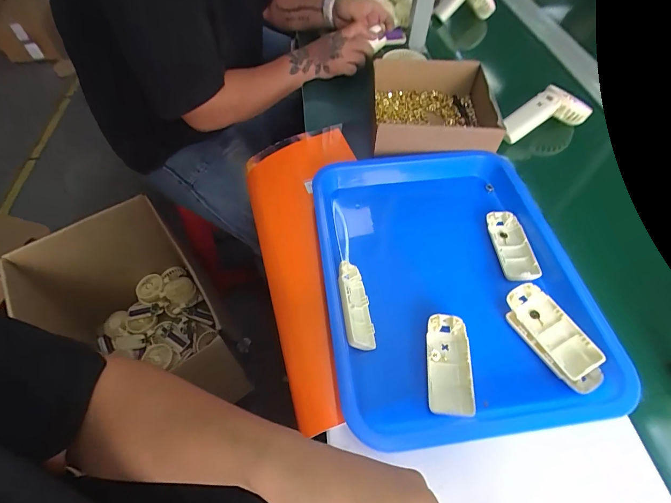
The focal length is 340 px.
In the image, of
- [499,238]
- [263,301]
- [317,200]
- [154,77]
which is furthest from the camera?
[263,301]

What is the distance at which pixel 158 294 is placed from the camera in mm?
1108

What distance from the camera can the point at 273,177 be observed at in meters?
0.614

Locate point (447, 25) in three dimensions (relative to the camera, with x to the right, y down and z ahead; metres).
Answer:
(0.285, -0.575, 0.876)

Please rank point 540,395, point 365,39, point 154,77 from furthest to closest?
point 365,39 → point 154,77 → point 540,395

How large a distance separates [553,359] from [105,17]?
29.02 inches

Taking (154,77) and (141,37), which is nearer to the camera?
(141,37)

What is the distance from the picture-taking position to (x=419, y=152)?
1.761ft

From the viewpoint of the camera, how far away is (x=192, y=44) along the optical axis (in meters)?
0.498

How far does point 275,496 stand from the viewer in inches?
8.37

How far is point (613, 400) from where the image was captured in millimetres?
334

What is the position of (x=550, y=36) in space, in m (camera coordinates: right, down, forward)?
(0.782, -0.782, 1.256)

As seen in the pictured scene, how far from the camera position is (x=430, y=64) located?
621 mm

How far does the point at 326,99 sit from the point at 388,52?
6.67 inches

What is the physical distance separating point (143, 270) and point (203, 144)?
608mm

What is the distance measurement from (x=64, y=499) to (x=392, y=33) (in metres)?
0.914

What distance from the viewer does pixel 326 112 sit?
2.224 ft

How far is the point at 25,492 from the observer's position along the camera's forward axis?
0.185m

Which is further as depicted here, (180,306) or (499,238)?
(180,306)

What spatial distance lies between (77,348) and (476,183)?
54.3cm

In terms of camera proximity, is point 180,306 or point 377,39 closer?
point 377,39

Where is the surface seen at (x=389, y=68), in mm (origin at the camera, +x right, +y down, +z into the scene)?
(98, -336, 631)

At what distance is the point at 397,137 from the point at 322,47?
0.287m
